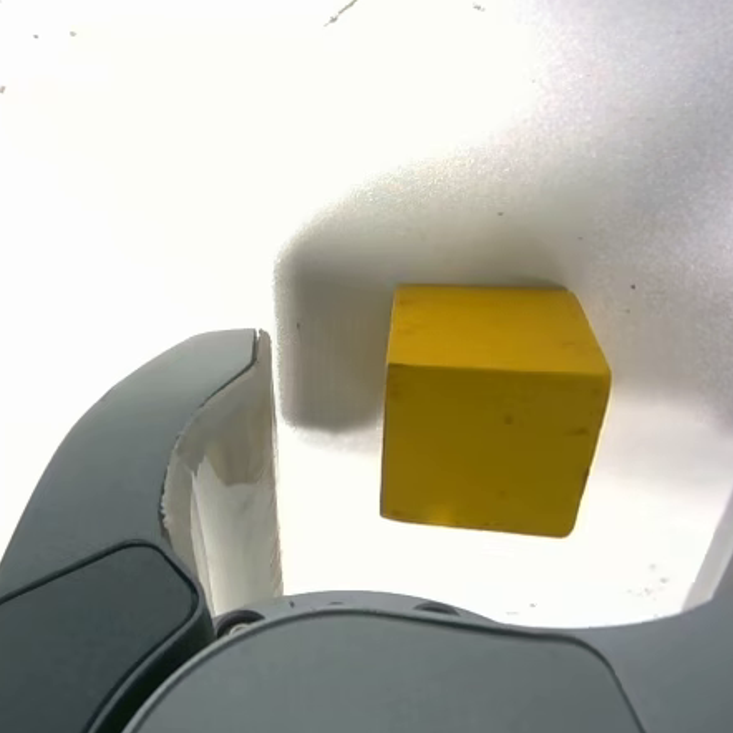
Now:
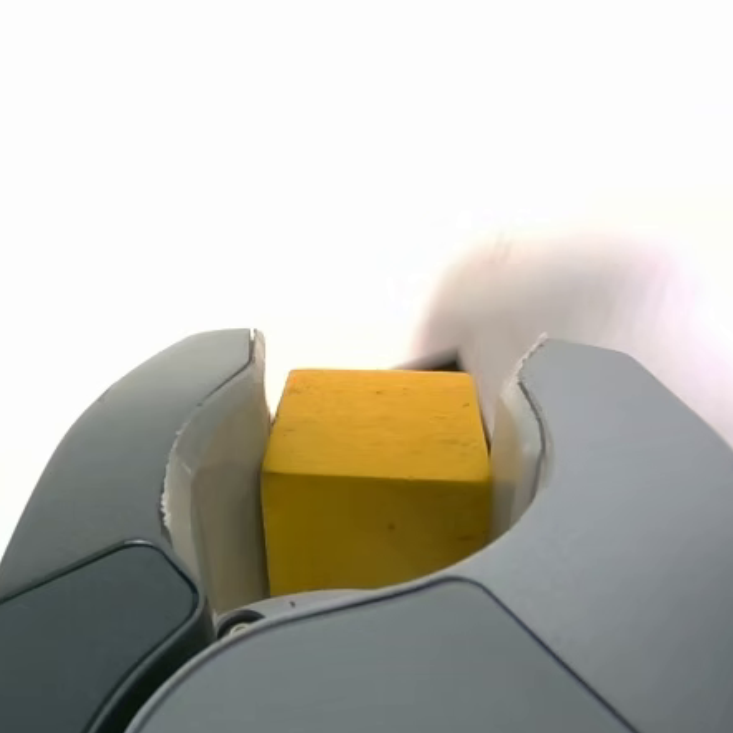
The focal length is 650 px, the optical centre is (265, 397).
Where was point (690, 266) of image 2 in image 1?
out of view
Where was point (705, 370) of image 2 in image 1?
out of view
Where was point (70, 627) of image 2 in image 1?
on the gripper
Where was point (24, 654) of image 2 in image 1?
on the gripper
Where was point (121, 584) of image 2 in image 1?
on the gripper
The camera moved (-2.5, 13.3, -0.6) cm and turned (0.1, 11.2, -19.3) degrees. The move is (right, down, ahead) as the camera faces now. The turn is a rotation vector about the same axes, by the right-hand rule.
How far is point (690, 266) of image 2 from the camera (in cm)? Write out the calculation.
Match in image 1: out of view, so can't triangulate
Depth ≈ 19.8 cm
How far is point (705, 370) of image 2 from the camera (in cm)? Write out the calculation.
Match in image 1: out of view, so can't triangulate
Depth ≈ 21.2 cm
